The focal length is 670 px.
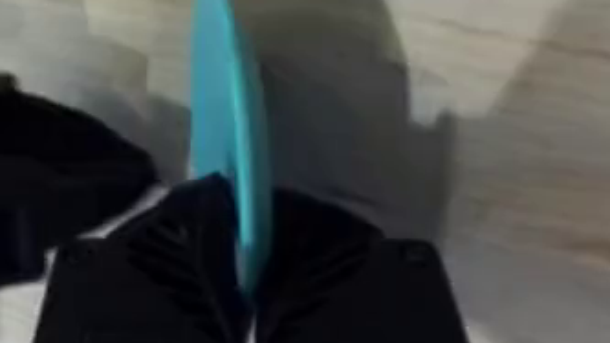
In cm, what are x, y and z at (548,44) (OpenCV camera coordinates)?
(7.0, -3.7, 20.1)

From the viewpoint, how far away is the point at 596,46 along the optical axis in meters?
0.197

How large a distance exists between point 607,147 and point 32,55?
22.5cm

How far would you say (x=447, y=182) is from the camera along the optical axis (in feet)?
0.742

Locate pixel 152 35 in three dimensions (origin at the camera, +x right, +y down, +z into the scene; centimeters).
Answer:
(-5.9, -5.3, 25.4)

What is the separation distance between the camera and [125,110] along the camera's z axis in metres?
0.270

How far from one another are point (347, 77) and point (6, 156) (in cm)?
11.4

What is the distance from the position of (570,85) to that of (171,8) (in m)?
0.139

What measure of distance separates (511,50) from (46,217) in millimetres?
150

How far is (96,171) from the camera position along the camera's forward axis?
227 millimetres

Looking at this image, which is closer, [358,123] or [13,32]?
[358,123]

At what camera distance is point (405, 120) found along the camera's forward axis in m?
0.225

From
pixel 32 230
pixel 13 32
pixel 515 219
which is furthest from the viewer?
pixel 13 32

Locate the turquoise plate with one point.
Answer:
(218, 85)

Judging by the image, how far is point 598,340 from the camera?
22.4cm

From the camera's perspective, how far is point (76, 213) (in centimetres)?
21.3

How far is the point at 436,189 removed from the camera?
0.228 m

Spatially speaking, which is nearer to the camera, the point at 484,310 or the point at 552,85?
the point at 552,85
